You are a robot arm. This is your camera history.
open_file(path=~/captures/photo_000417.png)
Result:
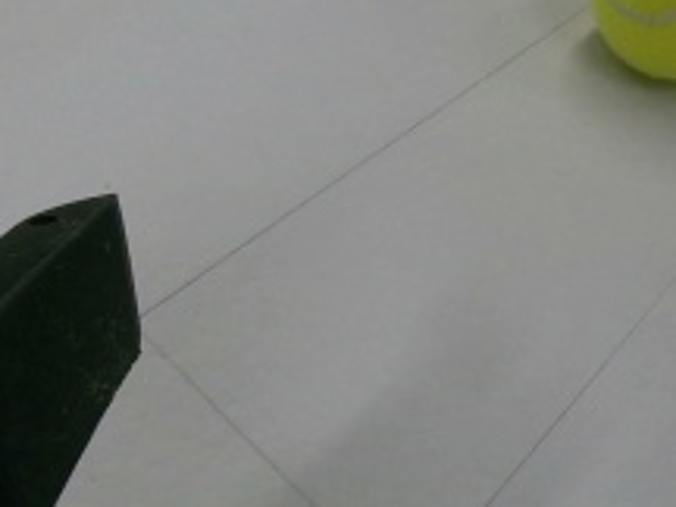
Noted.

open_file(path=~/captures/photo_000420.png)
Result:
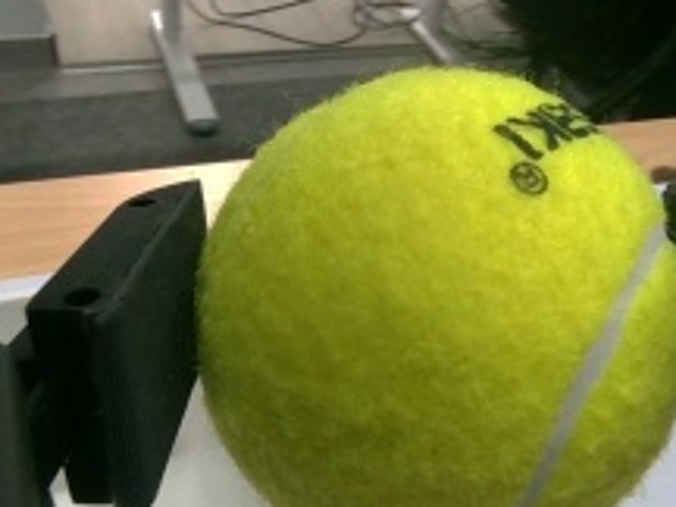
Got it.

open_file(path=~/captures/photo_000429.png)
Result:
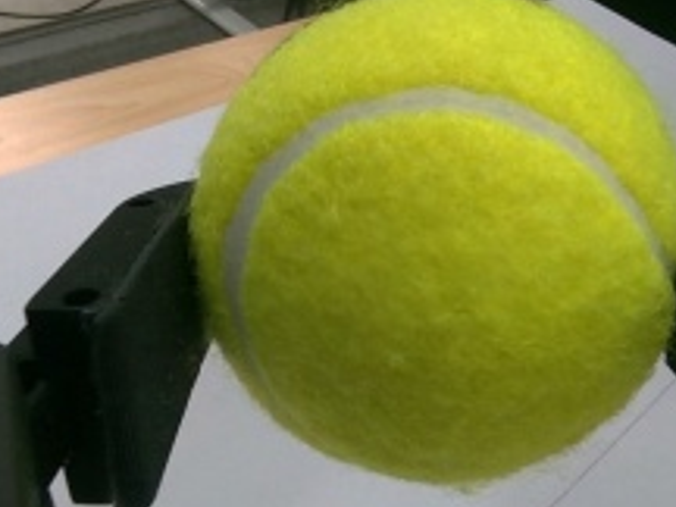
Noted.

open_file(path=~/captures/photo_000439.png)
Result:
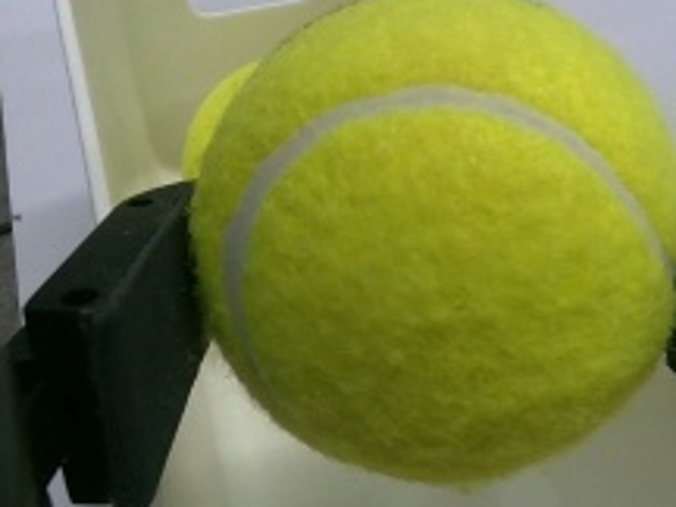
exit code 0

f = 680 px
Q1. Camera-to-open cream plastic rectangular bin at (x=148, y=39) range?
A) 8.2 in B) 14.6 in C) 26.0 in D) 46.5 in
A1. A

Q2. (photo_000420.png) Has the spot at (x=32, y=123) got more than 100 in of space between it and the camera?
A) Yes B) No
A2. B

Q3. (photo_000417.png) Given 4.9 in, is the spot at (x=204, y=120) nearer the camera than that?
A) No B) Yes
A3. A

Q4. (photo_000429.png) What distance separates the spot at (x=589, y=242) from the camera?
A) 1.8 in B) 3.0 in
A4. B

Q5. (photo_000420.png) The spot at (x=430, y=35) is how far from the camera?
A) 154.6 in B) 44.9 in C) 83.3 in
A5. C

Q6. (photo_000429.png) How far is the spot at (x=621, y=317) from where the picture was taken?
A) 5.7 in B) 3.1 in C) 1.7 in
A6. B

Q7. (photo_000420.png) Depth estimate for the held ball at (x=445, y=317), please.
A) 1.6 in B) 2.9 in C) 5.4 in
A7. B

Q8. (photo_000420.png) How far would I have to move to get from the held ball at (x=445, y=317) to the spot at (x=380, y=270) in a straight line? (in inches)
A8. 0.4 in

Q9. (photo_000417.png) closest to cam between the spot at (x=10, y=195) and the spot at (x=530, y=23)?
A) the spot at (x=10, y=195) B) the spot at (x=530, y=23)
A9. A

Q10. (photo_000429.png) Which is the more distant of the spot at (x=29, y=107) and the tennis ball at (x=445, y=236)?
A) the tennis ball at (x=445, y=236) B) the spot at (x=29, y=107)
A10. B

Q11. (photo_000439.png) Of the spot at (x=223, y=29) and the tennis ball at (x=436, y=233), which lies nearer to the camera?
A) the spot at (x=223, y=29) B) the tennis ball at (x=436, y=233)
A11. B

